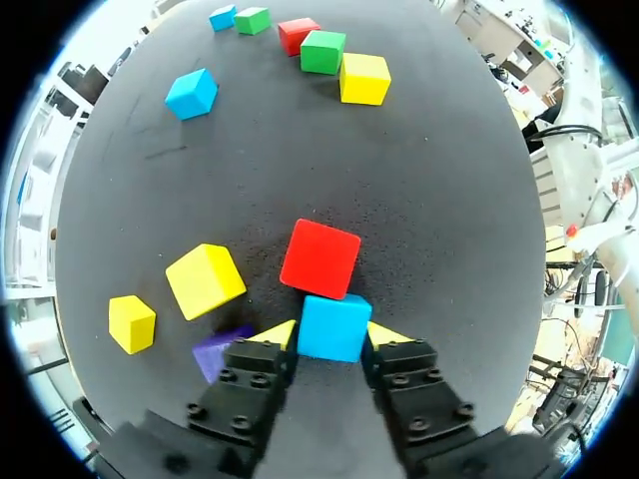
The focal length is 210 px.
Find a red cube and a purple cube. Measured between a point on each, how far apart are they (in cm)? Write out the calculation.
Red cube: at (320, 257), depth ~ 9.1 cm
Purple cube: at (218, 350), depth ~ 8.5 cm
Offset across the image ~ 7.0 cm
Depth offset = 9.1 - 8.5 = 0.6 cm
Total distance = sqrt(offset across the image**2 + depth offset**2) = sqrt(7.0**2 + 0.6**2) = 7.0 cm
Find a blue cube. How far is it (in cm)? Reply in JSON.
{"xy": [334, 327], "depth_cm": 9.0}
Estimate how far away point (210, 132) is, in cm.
12.4
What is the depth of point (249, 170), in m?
0.124
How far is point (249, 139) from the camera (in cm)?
12.5
